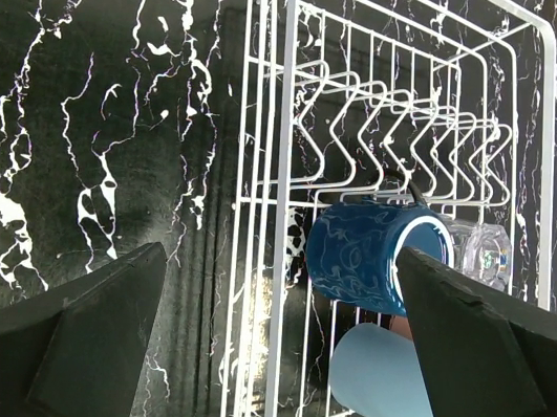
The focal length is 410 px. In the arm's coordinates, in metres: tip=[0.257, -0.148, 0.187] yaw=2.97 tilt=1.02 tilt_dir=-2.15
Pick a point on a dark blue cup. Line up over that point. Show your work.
Dark blue cup: pixel (357, 239)
Where the gripper would land: (150, 232)
Offset right in the image ≈ 0.132 m
Offset up in the image ≈ -0.004 m
Image right, in the arm's axes = (cos(yaw), sin(yaw)) = (cos(2.97), sin(2.97)) = (-0.985, 0.171)
Image up, in the arm's axes = (-sin(yaw), cos(yaw)) = (-0.171, -0.985)
Move = offset right × image right + offset up × image up = 0.132 × (-0.985, 0.171) + (-0.004) × (-0.171, -0.985) = (-0.129, 0.027) m
Goal = tip + move = (0.257, -0.148) + (-0.129, 0.027) = (0.128, -0.121) m
Distance to move = √((-0.129)² + 0.027²) = 0.132 m
Lined up already (within 0.02 m)? 0.132 ≥ 0.02, so no
